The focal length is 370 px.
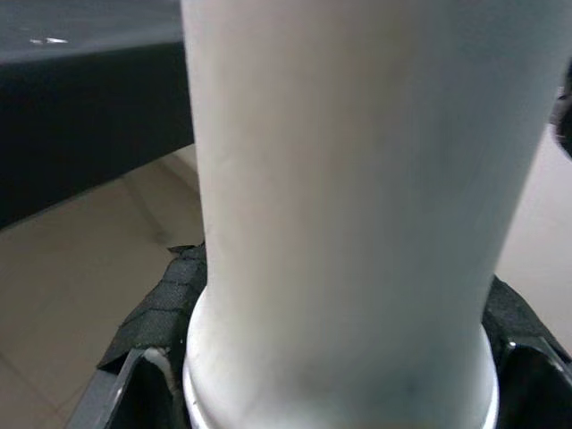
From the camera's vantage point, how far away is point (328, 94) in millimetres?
41

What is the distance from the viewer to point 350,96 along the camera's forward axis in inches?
1.63

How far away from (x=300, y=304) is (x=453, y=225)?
0.024 meters

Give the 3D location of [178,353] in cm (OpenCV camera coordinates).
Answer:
(-2.0, 2.4, 6.3)

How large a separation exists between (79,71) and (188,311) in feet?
0.665

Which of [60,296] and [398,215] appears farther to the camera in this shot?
[60,296]

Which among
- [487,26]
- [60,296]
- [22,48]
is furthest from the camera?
[60,296]

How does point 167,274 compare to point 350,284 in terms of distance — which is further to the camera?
point 167,274

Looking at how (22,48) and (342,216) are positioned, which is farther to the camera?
(22,48)

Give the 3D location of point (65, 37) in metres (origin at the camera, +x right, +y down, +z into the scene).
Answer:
(-0.133, -0.104, 0.212)

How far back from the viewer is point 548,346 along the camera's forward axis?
0.061 metres

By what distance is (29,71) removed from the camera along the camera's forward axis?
0.619 feet

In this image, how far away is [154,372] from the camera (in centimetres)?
6.1

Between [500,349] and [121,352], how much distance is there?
6.6cm

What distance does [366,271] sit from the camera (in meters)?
0.051

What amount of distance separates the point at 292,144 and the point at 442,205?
0.87 inches

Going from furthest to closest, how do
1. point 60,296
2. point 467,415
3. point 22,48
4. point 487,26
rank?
point 60,296, point 22,48, point 467,415, point 487,26

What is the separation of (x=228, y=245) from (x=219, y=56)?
1.06 inches

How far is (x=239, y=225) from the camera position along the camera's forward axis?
0.174ft

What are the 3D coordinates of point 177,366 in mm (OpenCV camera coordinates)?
(-20, 26, 62)

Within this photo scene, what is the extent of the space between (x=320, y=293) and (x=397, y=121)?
0.084 feet

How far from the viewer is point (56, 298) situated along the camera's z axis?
80.6 cm

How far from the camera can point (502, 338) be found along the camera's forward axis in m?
0.064
